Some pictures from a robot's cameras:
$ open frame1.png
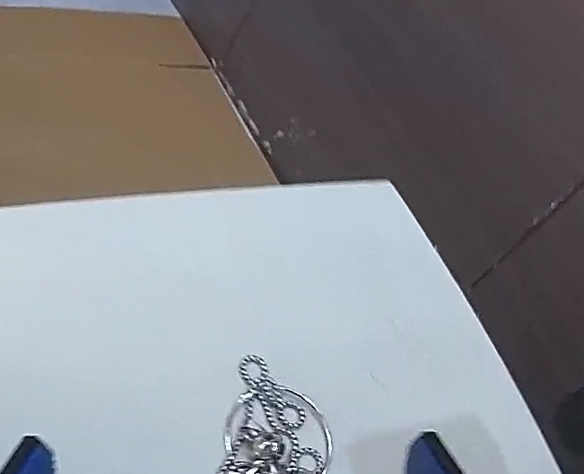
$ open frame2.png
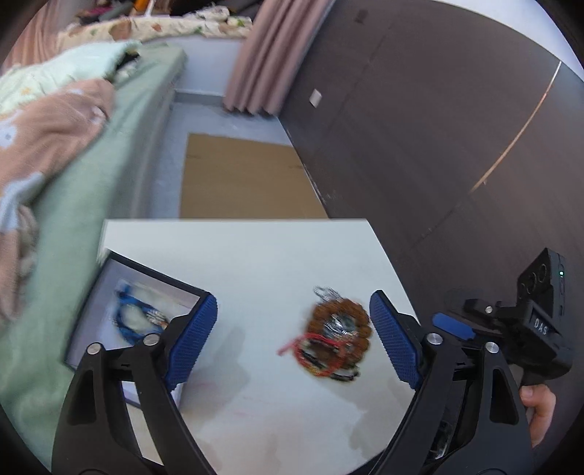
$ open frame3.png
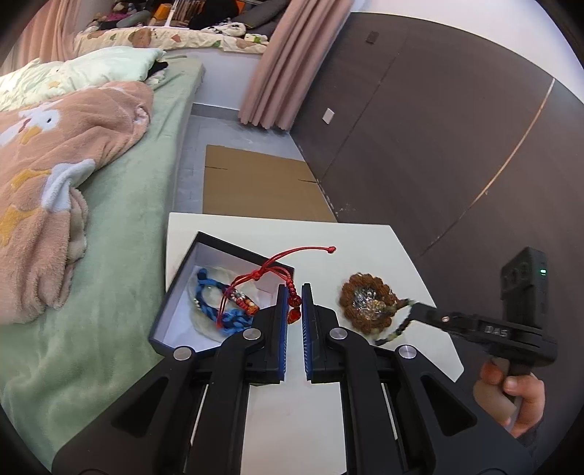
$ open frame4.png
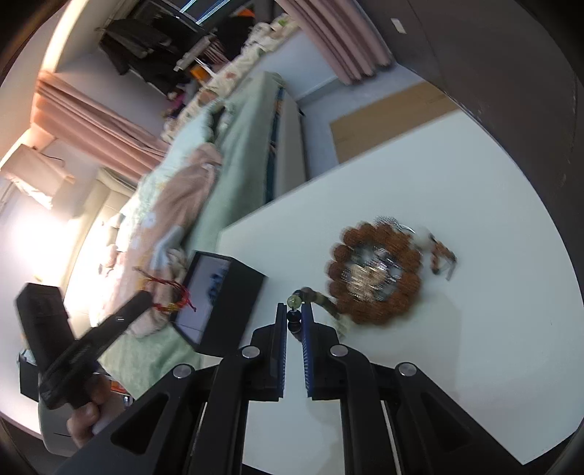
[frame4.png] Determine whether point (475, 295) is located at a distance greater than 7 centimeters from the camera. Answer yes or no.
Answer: yes
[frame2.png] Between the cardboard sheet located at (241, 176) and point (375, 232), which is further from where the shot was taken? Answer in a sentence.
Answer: In terms of distance to the camera, between point (375, 232) and the cardboard sheet located at (241, 176) the larger belongs to the cardboard sheet located at (241, 176).
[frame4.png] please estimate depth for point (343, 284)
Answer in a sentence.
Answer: Looking through the camera, point (343, 284) is about 20.0 centimeters away.
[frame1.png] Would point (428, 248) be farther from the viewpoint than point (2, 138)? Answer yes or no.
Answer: no
